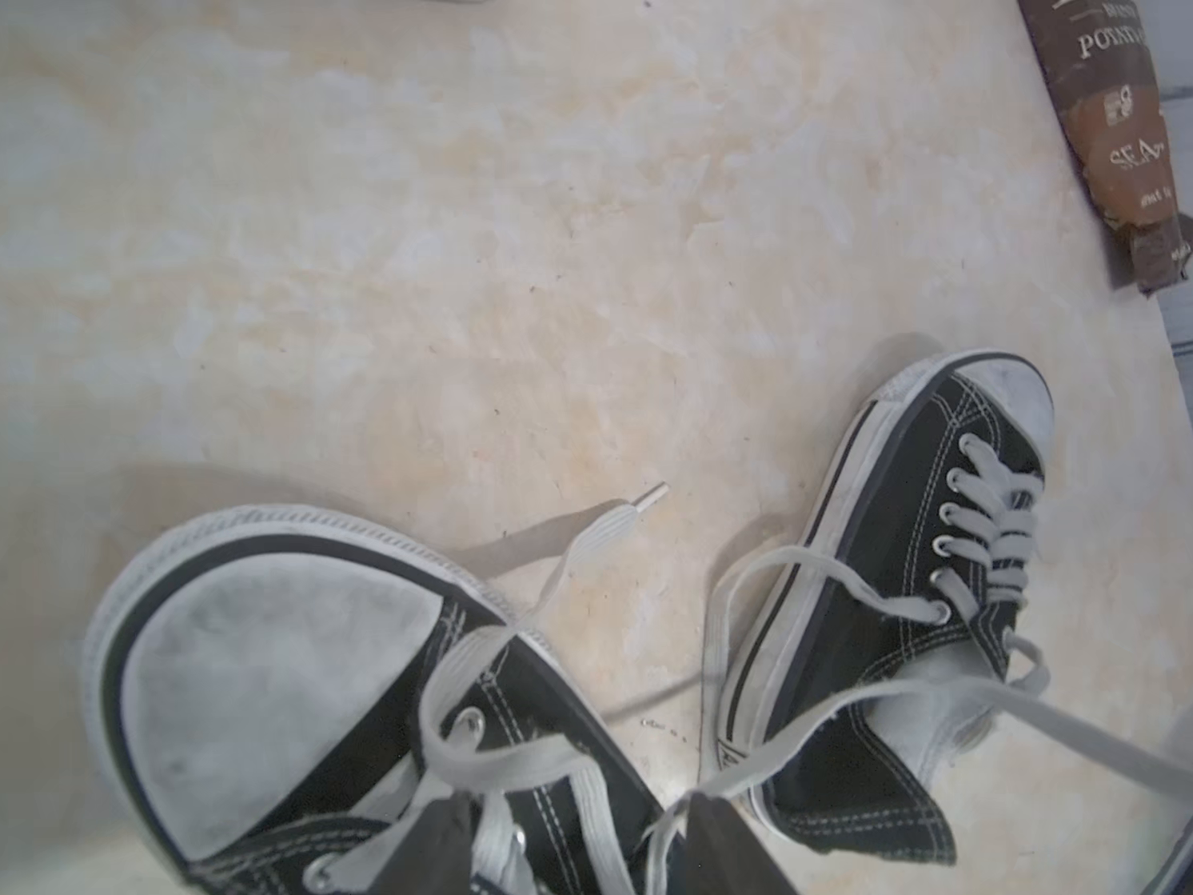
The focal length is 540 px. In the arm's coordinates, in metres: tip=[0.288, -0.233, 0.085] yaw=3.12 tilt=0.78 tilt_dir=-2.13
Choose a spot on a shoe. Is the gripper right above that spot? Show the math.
Shoe: at (313, 685)
Where the gripper would land: (504, 769)
Gap right in the image ≈ -0.039 m
Gap up in the image ≈ 0.018 m
Image right, in the arm's axes = (cos(yaw), sin(yaw)) = (cos(3.12), sin(3.12)) = (-1.000, 0.022)
Image up, in the arm's axes = (-sin(yaw), cos(yaw)) = (-0.022, -1.000)
Move = gap right · image right + gap up · image up = -0.039 · (-1.000, 0.022) + 0.018 · (-0.022, -1.000) = (0.039, -0.019) m
New position = tip + move = (0.288, -0.233) + (0.039, -0.019) = (0.327, -0.252) m
Length of the move = √(0.039² + (-0.019)²) = 0.043 m
Lined up (within 0.02 m)? 0.043 ≥ 0.02, so no
